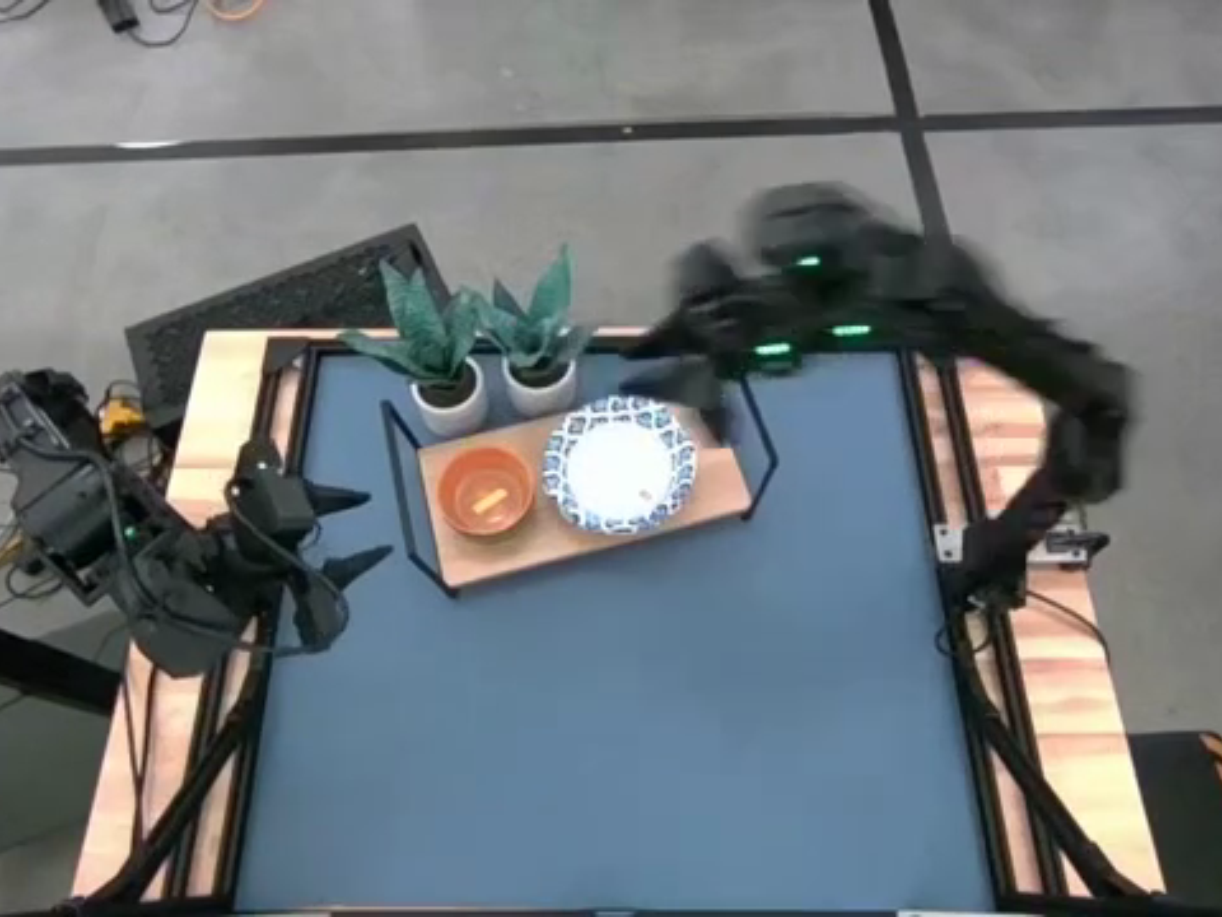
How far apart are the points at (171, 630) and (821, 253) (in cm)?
49.5
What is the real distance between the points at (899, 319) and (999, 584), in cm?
48.7
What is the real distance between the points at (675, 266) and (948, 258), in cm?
19.2
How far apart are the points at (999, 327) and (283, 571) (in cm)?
57.3
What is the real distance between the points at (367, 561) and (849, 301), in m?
0.44
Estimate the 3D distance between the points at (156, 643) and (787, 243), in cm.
48.9
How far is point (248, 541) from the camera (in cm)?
61.3
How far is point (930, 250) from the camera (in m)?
0.56
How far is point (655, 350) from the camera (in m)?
0.71
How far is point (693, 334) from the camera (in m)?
0.69
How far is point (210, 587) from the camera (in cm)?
54.9
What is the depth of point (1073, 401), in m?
0.62
